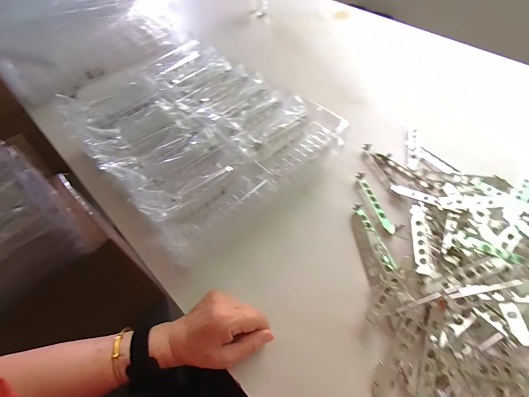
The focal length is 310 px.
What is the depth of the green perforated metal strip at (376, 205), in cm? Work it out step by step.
Edge pixels: (355, 175), (397, 231)
Real size ≈ 11.8 cm
Apparent size = sqrt((397 - 355)^2 + (231 - 175)^2) = 70 px
Distance = focal length * real size / apparent size = 310 * 11.8 / 70 = 52.3 cm
